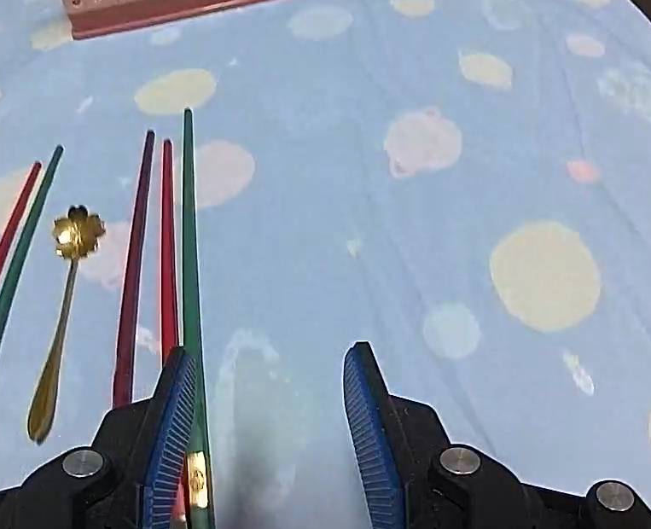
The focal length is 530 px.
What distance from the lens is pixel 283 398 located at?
193 mm

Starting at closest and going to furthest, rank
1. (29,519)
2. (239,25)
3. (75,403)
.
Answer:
(29,519) → (75,403) → (239,25)

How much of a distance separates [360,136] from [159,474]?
0.717ft

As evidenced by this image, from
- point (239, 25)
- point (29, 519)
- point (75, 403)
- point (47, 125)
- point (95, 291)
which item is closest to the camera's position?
point (29, 519)

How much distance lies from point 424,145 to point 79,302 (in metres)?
0.185

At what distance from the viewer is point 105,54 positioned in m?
0.348

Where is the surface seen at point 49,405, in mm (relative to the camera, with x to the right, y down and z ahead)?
(-113, 61, 193)

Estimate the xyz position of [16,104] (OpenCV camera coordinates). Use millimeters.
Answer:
(-222, -115, 323)

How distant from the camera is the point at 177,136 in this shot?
0.282 m

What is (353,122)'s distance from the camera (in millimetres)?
275

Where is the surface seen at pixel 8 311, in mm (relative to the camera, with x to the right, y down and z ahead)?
(-152, 25, 223)

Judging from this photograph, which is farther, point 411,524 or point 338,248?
point 338,248

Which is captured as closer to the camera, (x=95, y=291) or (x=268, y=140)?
(x=95, y=291)

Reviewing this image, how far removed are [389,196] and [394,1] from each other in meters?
0.192

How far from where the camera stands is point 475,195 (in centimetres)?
24.1

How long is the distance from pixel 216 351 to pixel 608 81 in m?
0.279

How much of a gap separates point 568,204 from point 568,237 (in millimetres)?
20

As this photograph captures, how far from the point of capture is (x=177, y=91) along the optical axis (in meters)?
0.307

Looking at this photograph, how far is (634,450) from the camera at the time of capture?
16.7 cm

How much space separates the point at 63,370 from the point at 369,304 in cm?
13.2

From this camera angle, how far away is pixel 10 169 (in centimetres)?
28.1

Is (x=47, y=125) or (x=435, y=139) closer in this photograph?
(x=435, y=139)

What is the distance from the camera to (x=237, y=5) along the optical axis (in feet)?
1.199
